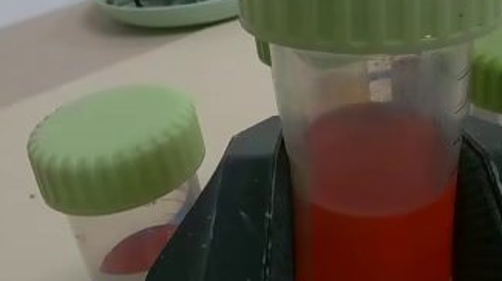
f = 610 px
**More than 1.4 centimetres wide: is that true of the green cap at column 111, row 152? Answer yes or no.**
Yes

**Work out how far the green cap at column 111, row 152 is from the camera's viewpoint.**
About 117 millimetres

